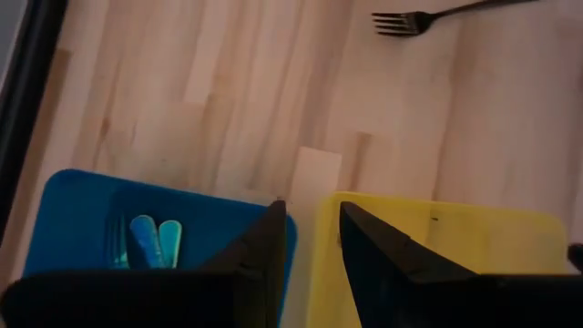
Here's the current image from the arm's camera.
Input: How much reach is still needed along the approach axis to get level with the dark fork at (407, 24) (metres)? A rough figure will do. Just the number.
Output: 0.23
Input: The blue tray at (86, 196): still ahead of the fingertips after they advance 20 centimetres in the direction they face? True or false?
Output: false
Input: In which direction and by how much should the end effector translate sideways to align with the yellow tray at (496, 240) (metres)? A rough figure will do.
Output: 0.19 to the right
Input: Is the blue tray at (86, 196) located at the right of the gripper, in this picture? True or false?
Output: false
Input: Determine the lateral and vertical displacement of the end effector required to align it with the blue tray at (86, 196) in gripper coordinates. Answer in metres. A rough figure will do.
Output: 0.19 to the left / 0.05 down
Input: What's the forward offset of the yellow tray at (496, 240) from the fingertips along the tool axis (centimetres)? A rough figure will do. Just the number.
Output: 15
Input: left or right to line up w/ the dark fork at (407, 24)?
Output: right
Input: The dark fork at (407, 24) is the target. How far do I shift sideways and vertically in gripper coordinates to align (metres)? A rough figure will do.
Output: 0.10 to the right / 0.09 up
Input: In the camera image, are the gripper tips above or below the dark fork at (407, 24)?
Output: below
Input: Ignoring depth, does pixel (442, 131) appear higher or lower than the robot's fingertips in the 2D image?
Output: higher
